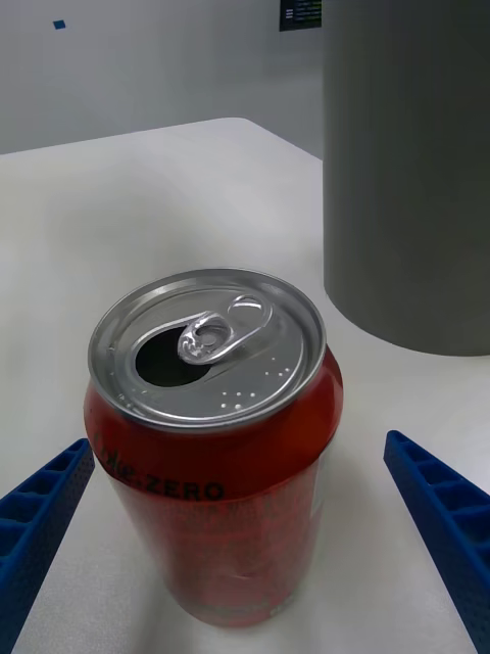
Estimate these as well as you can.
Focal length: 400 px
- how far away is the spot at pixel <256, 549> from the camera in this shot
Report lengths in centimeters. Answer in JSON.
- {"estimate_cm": 10.9}
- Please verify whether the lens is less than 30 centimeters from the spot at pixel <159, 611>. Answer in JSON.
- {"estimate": true}
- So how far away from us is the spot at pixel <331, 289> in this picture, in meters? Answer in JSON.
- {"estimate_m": 0.303}
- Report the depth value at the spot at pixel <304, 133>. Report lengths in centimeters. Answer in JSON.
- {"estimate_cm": 146.5}
